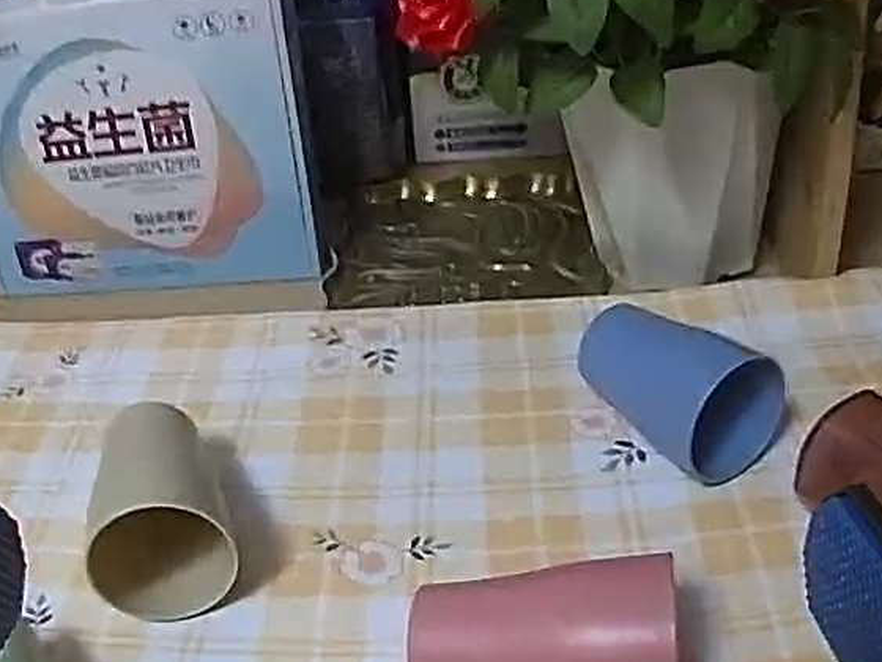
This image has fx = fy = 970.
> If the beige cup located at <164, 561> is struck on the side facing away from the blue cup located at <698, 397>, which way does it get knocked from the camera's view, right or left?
right
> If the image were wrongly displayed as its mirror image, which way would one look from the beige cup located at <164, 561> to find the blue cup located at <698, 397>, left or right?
left
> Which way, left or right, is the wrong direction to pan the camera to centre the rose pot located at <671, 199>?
left
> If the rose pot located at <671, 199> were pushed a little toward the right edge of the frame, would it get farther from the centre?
yes
